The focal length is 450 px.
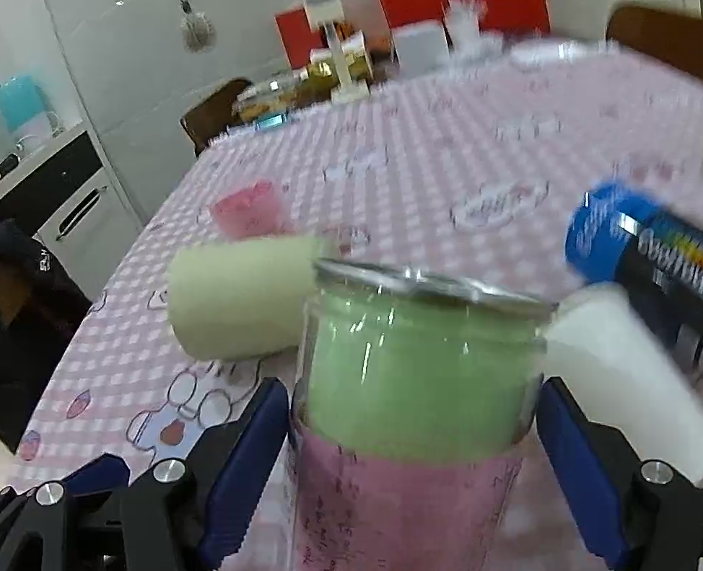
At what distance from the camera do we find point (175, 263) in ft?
0.90

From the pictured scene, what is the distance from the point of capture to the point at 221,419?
267 millimetres

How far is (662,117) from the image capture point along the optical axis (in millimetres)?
400

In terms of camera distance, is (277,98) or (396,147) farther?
(277,98)

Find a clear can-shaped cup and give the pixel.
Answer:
(413, 419)

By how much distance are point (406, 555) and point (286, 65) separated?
1341 millimetres

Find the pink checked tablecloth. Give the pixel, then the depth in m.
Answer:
(486, 161), 0.425 m

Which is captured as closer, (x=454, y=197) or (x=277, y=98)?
(x=454, y=197)

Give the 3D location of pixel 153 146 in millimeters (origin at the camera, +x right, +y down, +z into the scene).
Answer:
(-694, -464, 1378)

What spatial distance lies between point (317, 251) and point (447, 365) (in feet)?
0.58

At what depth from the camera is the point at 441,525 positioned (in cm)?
9.6

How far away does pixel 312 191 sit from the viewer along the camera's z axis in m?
0.49

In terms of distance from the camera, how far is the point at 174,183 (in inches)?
57.42

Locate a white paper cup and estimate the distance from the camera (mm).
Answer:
[628, 376], 136 mm

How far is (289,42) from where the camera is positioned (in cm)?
103.2

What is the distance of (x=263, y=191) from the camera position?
0.36 m

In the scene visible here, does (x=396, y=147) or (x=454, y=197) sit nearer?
(x=454, y=197)

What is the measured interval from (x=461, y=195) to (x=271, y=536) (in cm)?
31.5

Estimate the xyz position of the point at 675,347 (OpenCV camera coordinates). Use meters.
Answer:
(0.155, 0.032, 0.173)

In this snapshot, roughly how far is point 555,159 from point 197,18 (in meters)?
1.20

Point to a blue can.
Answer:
[665, 275]
